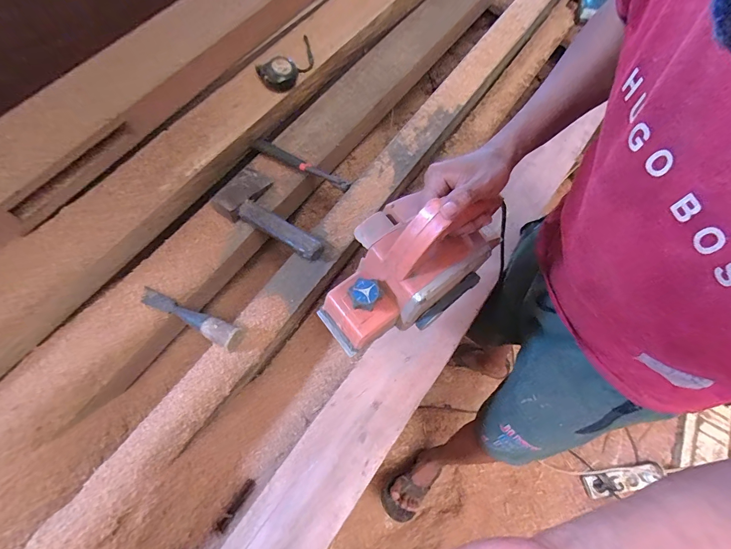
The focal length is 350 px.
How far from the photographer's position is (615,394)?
48.4 centimetres

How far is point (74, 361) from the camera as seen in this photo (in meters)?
0.559

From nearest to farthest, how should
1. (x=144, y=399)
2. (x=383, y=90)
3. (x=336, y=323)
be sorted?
1. (x=336, y=323)
2. (x=144, y=399)
3. (x=383, y=90)

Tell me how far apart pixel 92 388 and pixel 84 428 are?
71mm

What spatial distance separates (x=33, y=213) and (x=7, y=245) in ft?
0.200

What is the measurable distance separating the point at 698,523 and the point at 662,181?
204 millimetres

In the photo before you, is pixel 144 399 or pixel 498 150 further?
pixel 144 399

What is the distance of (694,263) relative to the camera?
0.708 ft

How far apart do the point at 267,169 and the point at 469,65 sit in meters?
0.549

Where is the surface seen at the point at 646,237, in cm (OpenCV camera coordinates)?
(19.9, -2.6, 25.1)

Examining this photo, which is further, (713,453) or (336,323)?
(713,453)

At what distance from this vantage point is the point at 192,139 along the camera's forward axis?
0.662 metres

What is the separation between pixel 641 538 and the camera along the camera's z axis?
0.629ft

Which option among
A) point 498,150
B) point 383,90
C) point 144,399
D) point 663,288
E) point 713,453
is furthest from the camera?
point 713,453

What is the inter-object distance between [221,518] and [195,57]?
2.636 feet

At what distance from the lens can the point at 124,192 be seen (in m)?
0.613

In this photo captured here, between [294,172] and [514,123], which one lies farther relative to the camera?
[294,172]

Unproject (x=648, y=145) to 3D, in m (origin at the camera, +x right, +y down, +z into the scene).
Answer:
(0.180, -0.082, 0.225)

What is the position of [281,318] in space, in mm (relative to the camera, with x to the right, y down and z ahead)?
(-146, 76, 610)

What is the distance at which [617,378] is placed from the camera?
1.560 feet

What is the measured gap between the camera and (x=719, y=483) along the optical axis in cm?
23.9

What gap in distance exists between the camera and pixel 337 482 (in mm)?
546

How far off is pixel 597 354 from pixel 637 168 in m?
0.339
